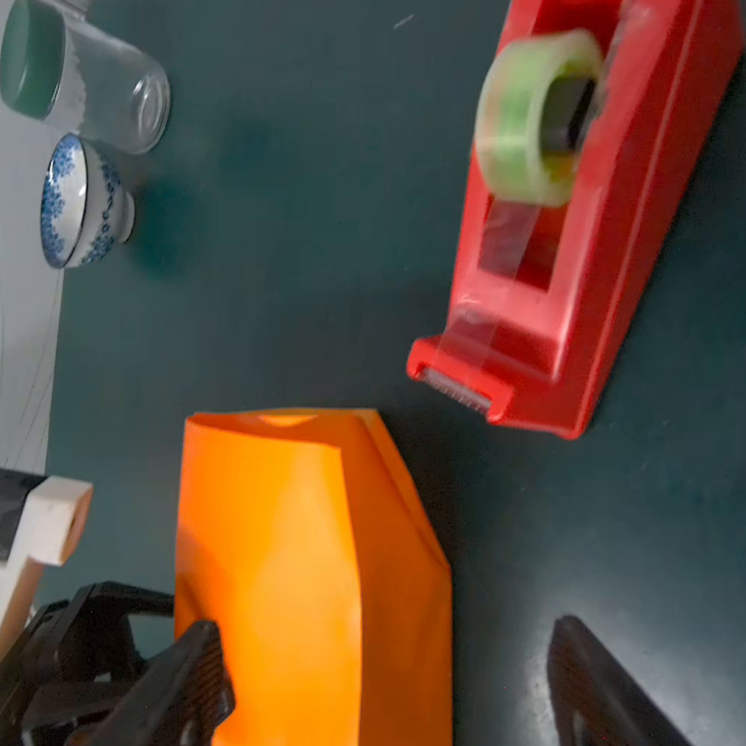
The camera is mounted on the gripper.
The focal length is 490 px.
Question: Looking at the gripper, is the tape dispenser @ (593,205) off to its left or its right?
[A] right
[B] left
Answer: A

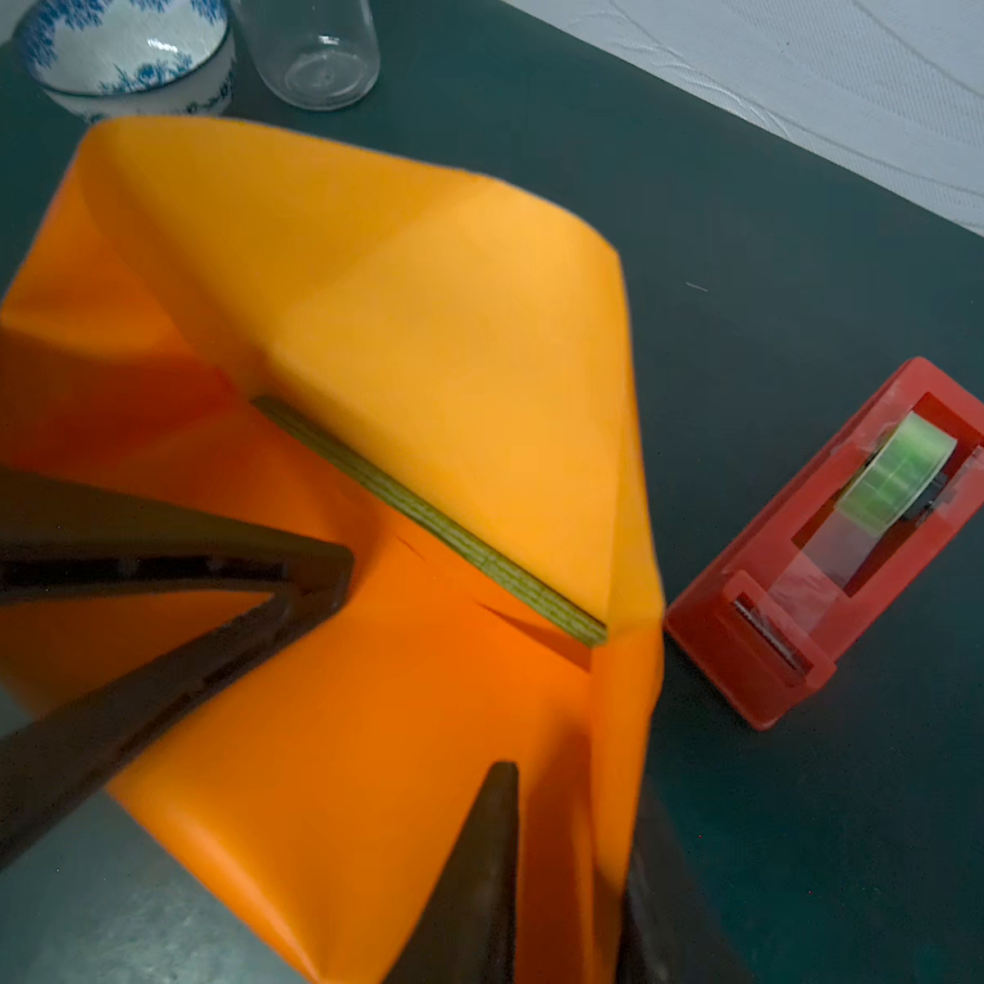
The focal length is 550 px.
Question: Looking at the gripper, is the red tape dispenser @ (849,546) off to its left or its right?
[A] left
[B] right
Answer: B

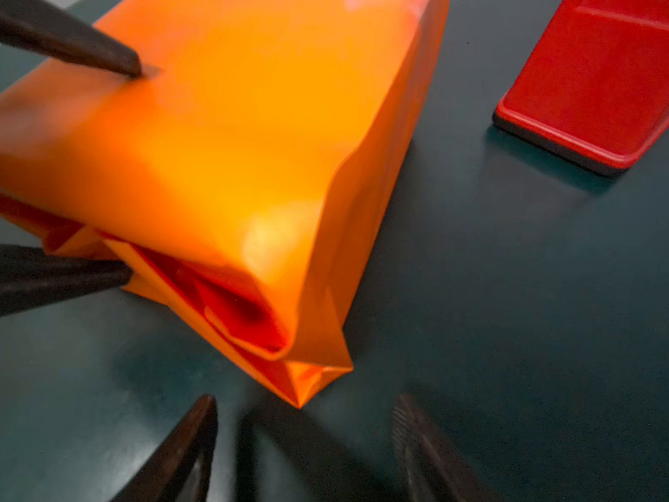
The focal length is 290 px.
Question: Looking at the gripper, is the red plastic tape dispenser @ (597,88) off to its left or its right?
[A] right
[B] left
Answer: A

